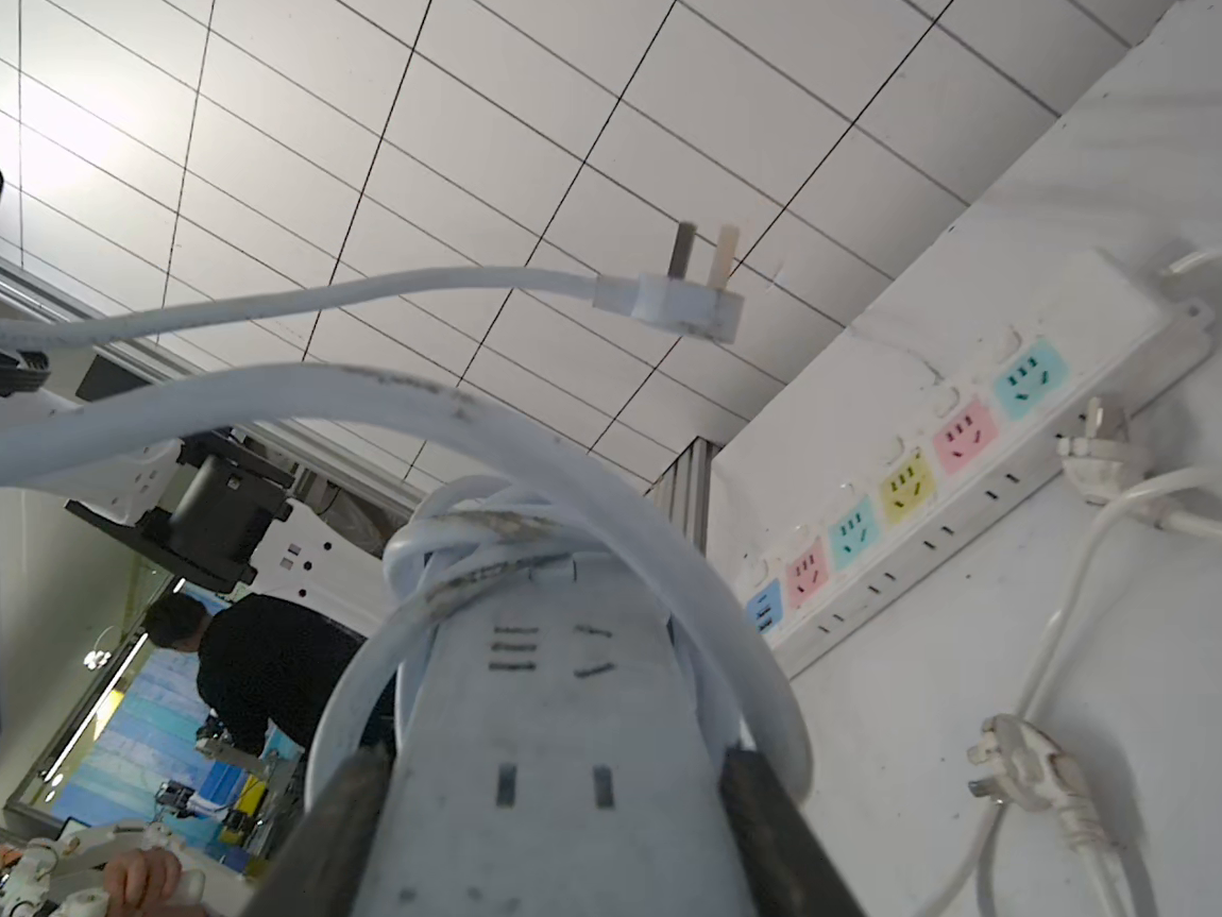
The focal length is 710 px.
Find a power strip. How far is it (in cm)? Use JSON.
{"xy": [1106, 341], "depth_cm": 33.3}
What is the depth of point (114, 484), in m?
0.45
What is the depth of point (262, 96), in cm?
65.2
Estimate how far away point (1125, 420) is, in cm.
32.4
